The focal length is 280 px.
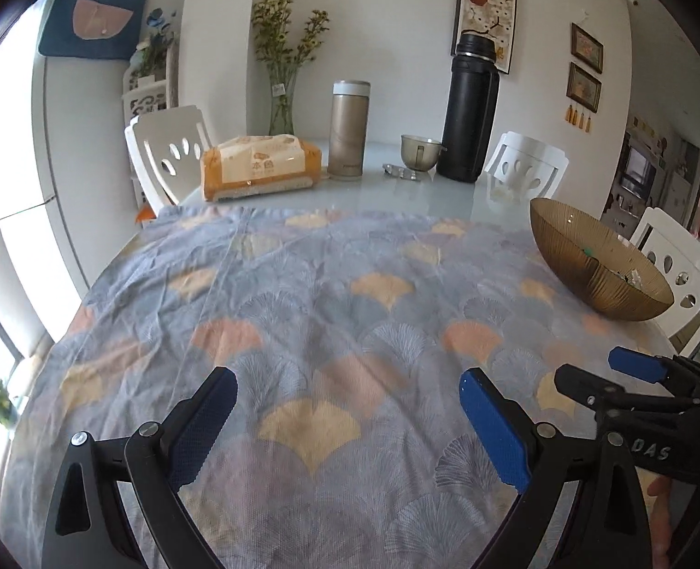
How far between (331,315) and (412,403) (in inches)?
3.63

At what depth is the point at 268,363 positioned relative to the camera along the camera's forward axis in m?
0.176

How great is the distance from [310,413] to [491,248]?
316 mm

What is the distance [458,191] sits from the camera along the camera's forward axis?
0.553 m

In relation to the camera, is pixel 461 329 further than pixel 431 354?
Yes

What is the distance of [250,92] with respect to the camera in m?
0.691

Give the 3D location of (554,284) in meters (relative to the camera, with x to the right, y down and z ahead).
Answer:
(0.261, -0.002, 0.293)

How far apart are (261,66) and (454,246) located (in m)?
0.849

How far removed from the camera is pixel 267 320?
207 mm

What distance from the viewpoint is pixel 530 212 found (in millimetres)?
309

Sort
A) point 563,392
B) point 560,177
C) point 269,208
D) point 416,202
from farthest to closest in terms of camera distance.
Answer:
point 560,177 > point 416,202 > point 269,208 > point 563,392

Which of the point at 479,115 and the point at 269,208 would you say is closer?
the point at 269,208

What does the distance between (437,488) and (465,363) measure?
0.098 meters

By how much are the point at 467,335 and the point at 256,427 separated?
17.1cm

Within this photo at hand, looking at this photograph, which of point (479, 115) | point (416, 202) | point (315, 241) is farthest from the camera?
point (479, 115)

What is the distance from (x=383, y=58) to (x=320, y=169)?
720 mm

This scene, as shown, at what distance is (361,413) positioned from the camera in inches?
6.08

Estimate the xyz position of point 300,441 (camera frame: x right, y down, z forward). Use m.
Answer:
(-0.027, 0.085, 0.136)

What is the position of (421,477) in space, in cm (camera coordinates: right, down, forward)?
(3.9, 10.4, 12.4)

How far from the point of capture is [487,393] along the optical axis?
0.294ft

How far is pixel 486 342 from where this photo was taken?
21.0 cm

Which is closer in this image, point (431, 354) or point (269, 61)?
point (431, 354)

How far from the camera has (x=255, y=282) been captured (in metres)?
0.240
